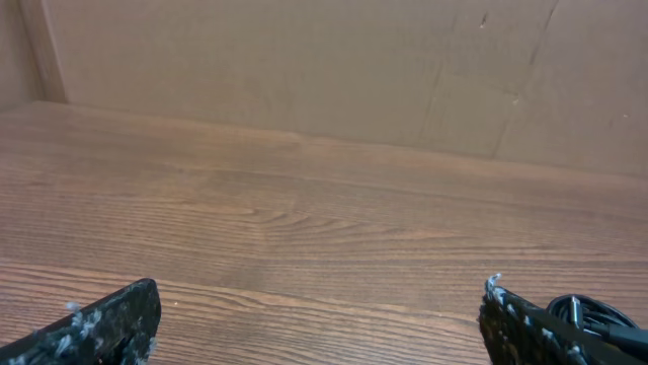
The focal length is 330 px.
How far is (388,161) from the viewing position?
1.840 ft

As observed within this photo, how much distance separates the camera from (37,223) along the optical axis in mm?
343

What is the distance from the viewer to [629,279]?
14.50 inches

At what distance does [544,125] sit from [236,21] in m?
0.57

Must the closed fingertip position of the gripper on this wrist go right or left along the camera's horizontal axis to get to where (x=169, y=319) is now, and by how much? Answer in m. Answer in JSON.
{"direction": "left", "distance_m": 0.125}

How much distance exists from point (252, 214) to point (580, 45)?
0.58m

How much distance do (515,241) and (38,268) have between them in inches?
19.96

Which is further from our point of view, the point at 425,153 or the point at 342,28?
the point at 425,153

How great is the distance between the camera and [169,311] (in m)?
0.27

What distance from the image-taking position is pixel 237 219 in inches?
15.17

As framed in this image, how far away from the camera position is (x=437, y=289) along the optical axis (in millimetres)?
326

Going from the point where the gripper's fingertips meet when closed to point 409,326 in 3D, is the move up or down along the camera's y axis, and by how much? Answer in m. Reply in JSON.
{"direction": "down", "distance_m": 0.091}

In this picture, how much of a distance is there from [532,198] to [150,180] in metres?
0.56

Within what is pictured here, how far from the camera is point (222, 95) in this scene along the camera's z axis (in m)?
0.60

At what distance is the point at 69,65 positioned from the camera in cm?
59.0

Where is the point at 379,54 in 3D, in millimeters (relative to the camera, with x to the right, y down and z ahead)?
(91, -215, 550)

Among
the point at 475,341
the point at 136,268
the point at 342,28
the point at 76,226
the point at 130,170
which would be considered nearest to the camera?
the point at 475,341

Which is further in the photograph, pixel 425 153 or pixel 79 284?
pixel 425 153

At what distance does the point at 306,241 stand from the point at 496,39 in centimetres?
45.2

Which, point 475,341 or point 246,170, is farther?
point 246,170

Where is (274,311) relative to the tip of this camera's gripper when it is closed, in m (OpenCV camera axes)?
(-0.042, 0.077, 0.188)

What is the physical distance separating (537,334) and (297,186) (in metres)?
0.40

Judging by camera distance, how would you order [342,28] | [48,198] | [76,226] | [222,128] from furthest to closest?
[222,128] > [342,28] > [48,198] > [76,226]

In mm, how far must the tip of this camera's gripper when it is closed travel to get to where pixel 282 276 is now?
233

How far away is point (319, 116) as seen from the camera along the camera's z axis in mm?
609

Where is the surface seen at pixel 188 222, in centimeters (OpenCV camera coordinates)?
(-15.4, 4.4, 37.0)

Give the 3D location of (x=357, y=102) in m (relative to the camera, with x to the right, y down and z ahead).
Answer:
(0.059, -0.144, 0.592)
